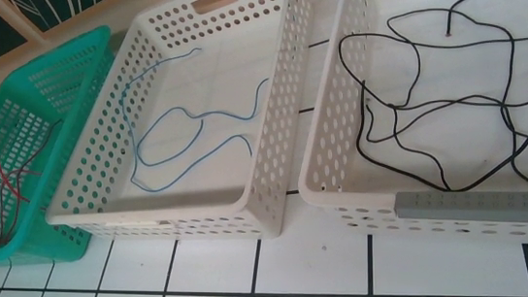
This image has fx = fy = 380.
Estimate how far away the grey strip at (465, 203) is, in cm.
21.7
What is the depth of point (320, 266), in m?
0.32
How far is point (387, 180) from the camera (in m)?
0.32
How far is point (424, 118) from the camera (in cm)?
33.1
